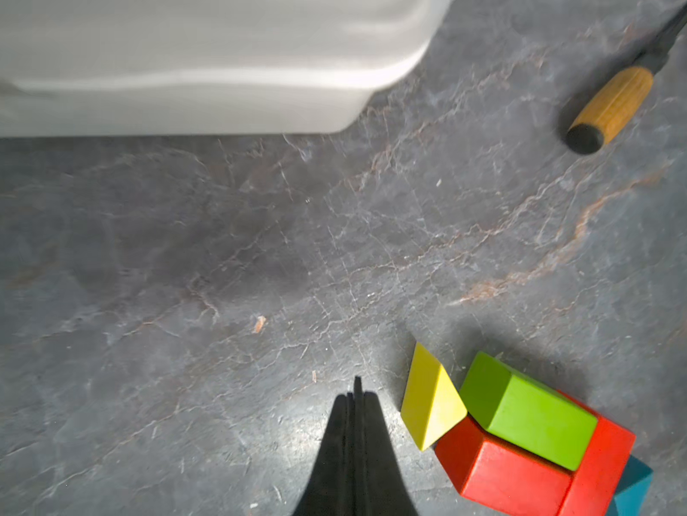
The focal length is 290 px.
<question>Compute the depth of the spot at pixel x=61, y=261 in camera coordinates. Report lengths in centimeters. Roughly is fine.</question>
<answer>13 centimeters</answer>
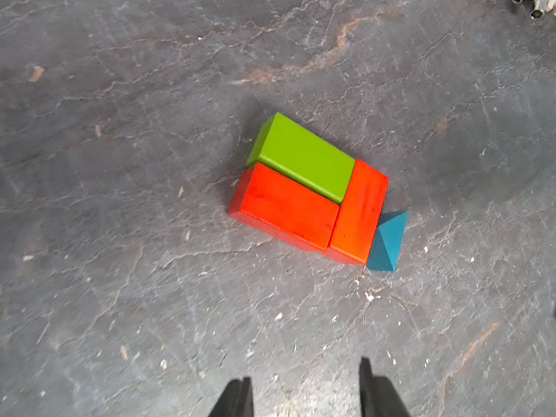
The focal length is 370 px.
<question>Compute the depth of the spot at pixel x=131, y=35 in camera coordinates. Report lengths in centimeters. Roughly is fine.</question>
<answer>22 centimeters</answer>
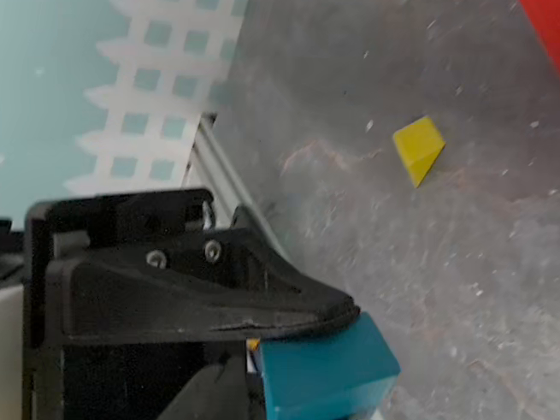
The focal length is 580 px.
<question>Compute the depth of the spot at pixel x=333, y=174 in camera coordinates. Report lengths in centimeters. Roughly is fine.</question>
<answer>52 centimeters</answer>
